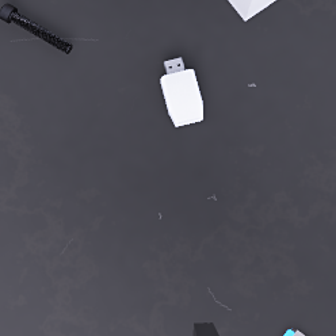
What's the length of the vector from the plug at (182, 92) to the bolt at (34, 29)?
around 0.071 m
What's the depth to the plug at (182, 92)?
around 0.295 m
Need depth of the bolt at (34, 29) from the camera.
around 0.302 m
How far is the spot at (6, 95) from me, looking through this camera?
around 0.303 m
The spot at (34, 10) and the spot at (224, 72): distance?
around 0.089 m
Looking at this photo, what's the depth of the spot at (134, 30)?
around 0.309 m
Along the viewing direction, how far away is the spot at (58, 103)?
around 0.302 m
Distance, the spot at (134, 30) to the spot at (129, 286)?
around 0.111 m
